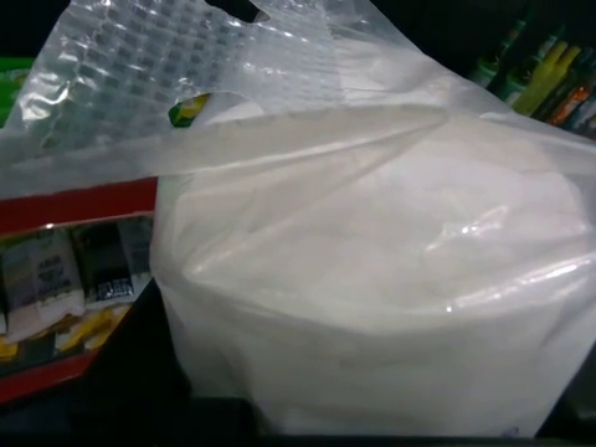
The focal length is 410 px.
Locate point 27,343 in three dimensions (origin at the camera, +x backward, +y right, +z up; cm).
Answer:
(-65.5, -42.9, -19.1)

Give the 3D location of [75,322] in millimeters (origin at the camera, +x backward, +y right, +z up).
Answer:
(-660, -358, -159)

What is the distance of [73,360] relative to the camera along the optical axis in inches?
26.78

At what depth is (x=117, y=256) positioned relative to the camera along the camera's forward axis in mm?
698

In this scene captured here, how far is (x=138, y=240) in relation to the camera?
719mm

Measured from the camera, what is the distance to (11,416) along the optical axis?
0.652 m

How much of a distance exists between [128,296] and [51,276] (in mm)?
129

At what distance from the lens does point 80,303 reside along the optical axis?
2.137 feet

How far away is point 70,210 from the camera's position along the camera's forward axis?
391 mm

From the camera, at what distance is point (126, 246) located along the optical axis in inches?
27.91

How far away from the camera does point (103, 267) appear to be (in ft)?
2.252

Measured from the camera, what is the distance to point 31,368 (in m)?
0.653

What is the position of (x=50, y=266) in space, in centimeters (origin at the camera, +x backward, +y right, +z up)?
(-67.3, -40.5, -7.0)
